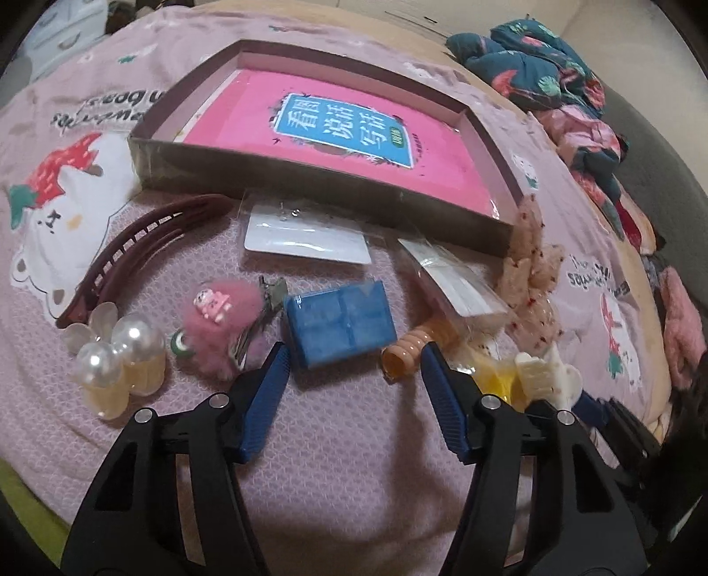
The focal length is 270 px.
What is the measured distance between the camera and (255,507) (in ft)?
0.242

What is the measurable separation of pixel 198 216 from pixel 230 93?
172mm

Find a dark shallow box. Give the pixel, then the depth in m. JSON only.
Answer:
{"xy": [310, 177], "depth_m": 0.133}

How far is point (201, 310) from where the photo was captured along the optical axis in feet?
0.282

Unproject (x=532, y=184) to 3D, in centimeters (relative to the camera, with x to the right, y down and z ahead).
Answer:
(24.6, -13.5, 30.0)

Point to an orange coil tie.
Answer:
[409, 352]

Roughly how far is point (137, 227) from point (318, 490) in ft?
0.458

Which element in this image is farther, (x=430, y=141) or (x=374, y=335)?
(x=430, y=141)

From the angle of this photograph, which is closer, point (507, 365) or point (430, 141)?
point (507, 365)

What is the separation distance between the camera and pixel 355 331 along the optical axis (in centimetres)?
10.6

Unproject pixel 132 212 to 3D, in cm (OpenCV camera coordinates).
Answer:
(-12.8, -4.0, 11.5)

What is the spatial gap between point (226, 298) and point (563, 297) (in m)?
0.280

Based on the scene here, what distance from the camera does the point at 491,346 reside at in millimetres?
156

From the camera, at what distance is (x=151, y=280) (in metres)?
0.104

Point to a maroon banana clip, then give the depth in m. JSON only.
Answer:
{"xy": [142, 253], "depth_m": 0.099}

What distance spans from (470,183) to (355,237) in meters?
0.171

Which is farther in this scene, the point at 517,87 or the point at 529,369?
the point at 517,87

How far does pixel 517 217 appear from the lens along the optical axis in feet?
0.518

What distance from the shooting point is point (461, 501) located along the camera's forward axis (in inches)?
3.90

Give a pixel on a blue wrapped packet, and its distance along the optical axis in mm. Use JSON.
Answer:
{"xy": [339, 324], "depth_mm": 105}

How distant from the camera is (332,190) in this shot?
5.58 inches
